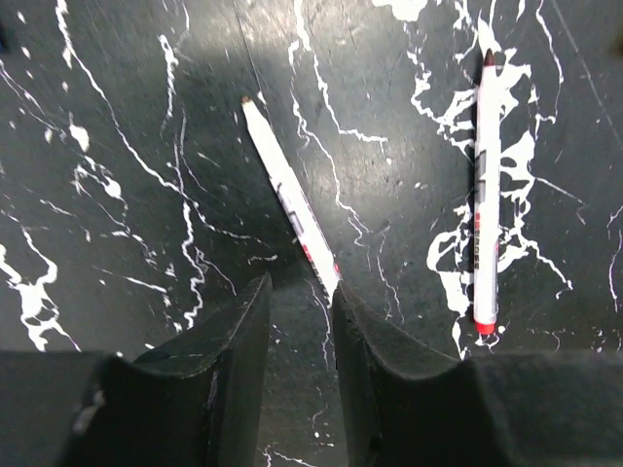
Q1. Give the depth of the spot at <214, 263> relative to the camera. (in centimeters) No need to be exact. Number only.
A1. 17

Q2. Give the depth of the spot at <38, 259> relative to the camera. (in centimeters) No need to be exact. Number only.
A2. 16

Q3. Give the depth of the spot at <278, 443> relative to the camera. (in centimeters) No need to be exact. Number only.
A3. 22

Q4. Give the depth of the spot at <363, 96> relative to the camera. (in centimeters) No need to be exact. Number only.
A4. 15

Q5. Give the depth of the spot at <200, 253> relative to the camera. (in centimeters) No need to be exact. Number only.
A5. 17

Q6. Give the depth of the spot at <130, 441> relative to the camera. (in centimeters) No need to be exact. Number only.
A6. 4

